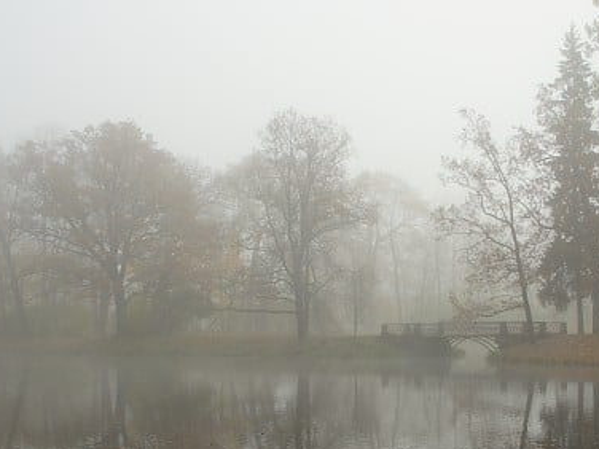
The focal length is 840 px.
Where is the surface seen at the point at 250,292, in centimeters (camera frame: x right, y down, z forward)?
(-294, 424, 5261)

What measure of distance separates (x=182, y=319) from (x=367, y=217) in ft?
47.9

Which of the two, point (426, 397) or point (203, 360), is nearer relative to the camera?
point (426, 397)

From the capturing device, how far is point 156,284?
180 feet

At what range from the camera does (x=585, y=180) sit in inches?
1560

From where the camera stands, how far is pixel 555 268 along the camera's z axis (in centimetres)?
3975

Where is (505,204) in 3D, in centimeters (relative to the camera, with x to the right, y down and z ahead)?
(1086, -108, 4327)

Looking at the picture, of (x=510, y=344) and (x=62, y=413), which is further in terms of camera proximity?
(x=510, y=344)

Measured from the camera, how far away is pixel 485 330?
4564cm

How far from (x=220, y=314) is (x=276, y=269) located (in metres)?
12.0

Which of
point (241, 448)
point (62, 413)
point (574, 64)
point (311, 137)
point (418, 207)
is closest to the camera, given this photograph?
point (241, 448)

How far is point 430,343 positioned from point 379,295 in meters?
28.5

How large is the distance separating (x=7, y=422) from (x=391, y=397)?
10.7 m

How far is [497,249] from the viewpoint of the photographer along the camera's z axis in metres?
43.2

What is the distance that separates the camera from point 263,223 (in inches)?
2182

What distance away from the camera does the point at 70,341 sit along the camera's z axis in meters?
58.0

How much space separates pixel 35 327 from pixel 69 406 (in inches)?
1617

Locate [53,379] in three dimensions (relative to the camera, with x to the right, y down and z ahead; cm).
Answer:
(-976, 628, 3472)

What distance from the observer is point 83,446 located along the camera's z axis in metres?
16.6

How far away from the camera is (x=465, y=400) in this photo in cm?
2351

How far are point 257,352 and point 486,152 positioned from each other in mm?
17754

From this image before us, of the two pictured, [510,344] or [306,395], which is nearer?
[306,395]

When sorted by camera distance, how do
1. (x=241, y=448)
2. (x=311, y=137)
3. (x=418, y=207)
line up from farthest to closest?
(x=418, y=207), (x=311, y=137), (x=241, y=448)
